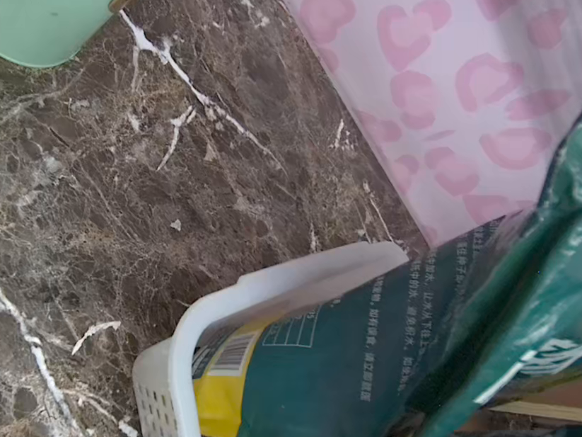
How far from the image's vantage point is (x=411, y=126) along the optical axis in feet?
2.096

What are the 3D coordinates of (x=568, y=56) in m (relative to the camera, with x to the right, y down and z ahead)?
(0.250, -0.142, 0.547)

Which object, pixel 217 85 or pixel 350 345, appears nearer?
pixel 350 345

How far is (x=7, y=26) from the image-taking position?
0.858 ft

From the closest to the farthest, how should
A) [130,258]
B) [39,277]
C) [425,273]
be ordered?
[425,273] → [39,277] → [130,258]

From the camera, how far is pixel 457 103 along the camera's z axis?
606 millimetres

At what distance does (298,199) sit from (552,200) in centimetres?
37.7

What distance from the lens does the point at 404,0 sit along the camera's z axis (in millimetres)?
545

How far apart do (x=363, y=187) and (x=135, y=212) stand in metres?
0.334

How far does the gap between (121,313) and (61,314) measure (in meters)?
0.046

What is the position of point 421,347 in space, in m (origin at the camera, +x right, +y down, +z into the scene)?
(0.050, 0.050, 0.214)

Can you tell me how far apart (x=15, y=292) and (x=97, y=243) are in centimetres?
6.8

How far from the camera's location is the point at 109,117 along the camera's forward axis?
0.342m

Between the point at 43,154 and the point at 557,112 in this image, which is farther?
the point at 557,112

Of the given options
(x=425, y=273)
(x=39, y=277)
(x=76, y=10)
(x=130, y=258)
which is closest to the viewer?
(x=425, y=273)

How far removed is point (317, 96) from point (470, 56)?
0.154m

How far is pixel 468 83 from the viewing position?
0.589 metres

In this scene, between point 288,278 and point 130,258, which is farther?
point 130,258

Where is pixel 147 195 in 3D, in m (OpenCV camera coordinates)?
(-0.114, -0.017, 0.359)

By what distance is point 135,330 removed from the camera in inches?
12.98

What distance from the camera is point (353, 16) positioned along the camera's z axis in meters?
0.565

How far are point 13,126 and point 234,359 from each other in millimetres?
199

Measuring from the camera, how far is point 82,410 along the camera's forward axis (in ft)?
0.941
